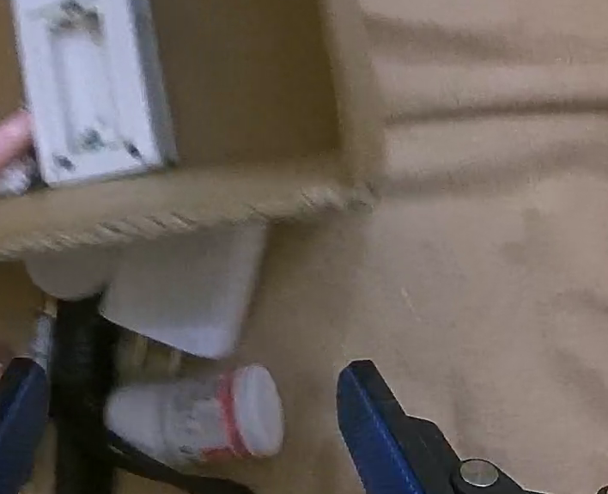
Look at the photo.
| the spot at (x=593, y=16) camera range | 144 mm |
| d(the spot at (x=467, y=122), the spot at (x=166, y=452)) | 129 mm |
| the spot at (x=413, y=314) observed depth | 149 mm |
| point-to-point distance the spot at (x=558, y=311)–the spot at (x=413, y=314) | 44 mm |
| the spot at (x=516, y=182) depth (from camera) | 146 mm |
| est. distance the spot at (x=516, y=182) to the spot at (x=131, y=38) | 123 mm |
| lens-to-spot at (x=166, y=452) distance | 138 mm |
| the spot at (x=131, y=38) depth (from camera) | 147 mm |
